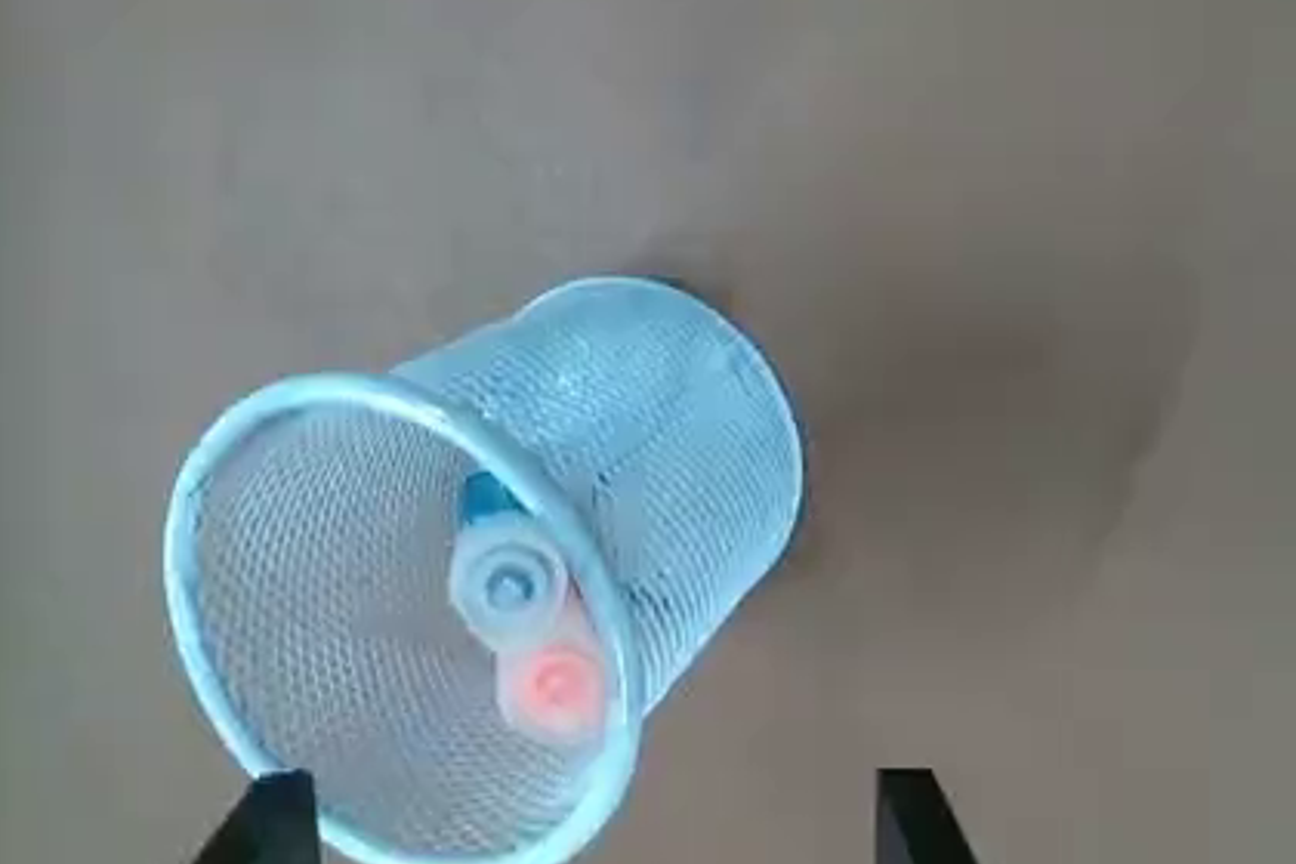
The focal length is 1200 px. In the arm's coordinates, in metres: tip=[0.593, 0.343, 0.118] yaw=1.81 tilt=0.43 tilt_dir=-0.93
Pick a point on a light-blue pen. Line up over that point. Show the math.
Light-blue pen: pixel (504, 575)
Going straight down, the gripper lands at: (844, 490)
Error right in the picture ≈ -0.030 m
Error up in the picture ≈ 0.015 m, after correcting for the viewing angle (in raw pixels, the point is below the landing spot)
Picture right, in the arm's axes = (cos(yaw), sin(yaw)) = (cos(1.81), sin(1.81)) = (-0.237, 0.972)
Picture up, in the arm's axes = (-sin(yaw), cos(yaw)) = (-0.972, -0.237)
Move = error right × picture right + error up × picture up = -0.030 × (-0.237, 0.972) + 0.015 × (-0.972, -0.237) = (-0.007, -0.033) m
New position = tip + move = (0.593, 0.343) + (-0.007, -0.033) = (0.586, 0.310) m
Length of the move = √((-0.007)² + (-0.033)²) = 0.034 m
Lined up before moving (within 0.02 m)? 0.034 ≥ 0.02, so no
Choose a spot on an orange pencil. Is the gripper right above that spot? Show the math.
Orange pencil: pixel (553, 686)
Going straight down, the gripper lands at: (844, 490)
Error right in the picture ≈ -0.021 m
Error up in the picture ≈ -0.002 m
Picture right, in the arm's axes = (cos(yaw), sin(yaw)) = (cos(1.81), sin(1.81)) = (-0.237, 0.972)
Picture up, in the arm's axes = (-sin(yaw), cos(yaw)) = (-0.972, -0.237)
Move = error right × picture right + error up × picture up = -0.021 × (-0.237, 0.972) + (-0.002) × (-0.972, -0.237) = (0.007, -0.020) m
New position = tip + move = (0.593, 0.343) + (0.007, -0.020) = (0.600, 0.323) m
Length of the move = √(0.007² + (-0.020)²) = 0.021 m
Lined up (within 0.02 m)? 0.021 ≥ 0.02, so no
